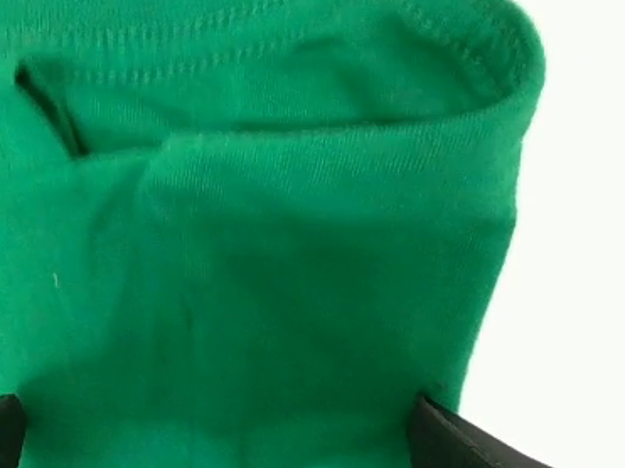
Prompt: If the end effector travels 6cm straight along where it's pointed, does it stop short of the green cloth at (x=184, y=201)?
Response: No.

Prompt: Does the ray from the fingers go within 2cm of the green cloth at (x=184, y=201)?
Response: No.

